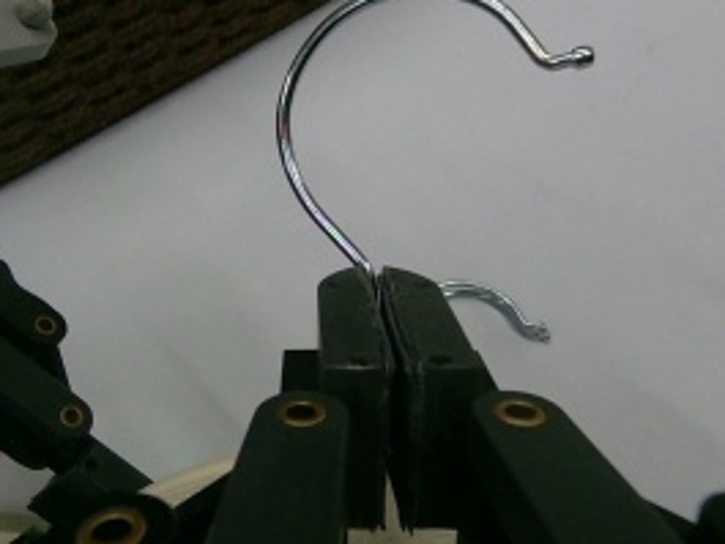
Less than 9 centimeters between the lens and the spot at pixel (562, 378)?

no

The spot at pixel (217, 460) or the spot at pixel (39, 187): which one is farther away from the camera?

the spot at pixel (39, 187)

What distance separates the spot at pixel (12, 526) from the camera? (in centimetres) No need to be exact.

19 centimeters

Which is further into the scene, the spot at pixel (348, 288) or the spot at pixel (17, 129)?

the spot at pixel (17, 129)

